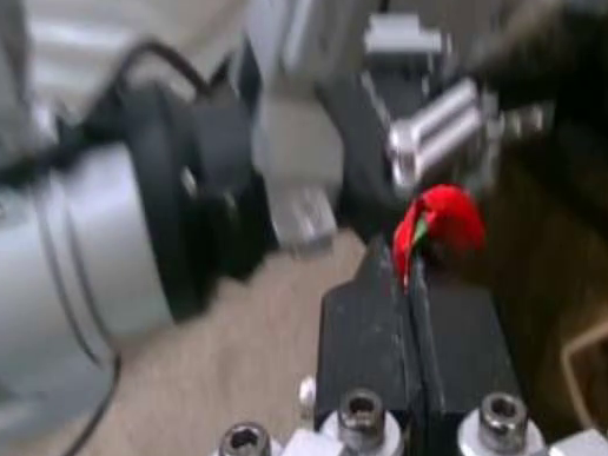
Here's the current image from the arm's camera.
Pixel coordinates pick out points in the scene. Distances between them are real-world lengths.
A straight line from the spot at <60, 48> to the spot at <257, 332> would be 38.3 cm long.
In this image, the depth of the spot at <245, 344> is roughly 83.4 cm.
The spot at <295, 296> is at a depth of 84.6 cm.
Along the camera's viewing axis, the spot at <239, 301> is 87.0 cm out.
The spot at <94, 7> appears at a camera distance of 61.3 cm.
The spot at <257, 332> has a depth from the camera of 83.7 cm.
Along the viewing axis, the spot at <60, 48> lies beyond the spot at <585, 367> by 19.3 cm.
